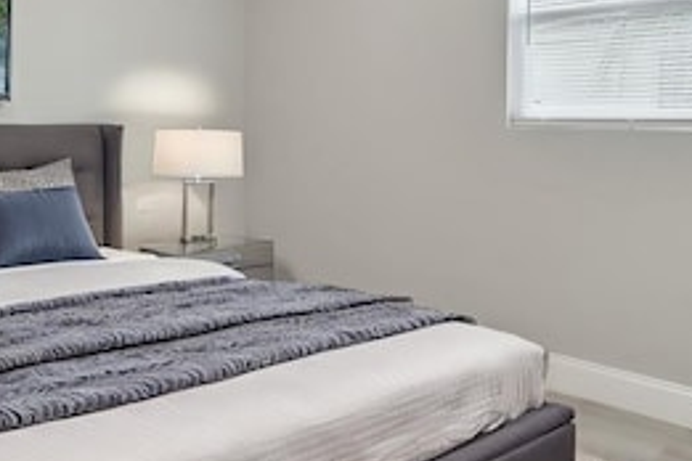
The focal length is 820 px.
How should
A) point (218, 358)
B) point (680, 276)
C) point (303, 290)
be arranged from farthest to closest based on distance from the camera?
point (680, 276) > point (303, 290) > point (218, 358)

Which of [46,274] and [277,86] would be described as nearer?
[46,274]

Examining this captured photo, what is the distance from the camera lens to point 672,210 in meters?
3.67

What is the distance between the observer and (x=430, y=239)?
14.3ft

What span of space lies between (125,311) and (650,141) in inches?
91.8

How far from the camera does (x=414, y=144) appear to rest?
14.3 feet

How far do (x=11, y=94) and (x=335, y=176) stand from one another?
6.02 feet

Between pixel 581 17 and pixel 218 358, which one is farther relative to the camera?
pixel 581 17

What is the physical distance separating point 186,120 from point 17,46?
1197 mm

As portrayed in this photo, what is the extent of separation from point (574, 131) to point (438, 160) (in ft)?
2.18

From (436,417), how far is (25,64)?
274 cm

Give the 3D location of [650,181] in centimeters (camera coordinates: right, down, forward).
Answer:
(119, -22, 371)

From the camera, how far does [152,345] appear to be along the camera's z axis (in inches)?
84.6

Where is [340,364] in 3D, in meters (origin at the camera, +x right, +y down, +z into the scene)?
(-0.03, 0.32, 2.15)

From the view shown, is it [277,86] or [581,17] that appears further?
[277,86]

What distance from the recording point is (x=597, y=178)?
384cm

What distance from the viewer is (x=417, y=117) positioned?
14.2 ft

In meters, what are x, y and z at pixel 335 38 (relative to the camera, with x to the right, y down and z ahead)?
(-0.07, -1.07, 4.59)

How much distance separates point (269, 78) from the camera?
16.2 ft

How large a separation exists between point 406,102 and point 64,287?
7.30ft

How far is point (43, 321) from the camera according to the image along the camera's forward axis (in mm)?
2233

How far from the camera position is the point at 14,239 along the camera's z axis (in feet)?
10.3

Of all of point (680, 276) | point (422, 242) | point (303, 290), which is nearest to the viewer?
point (303, 290)
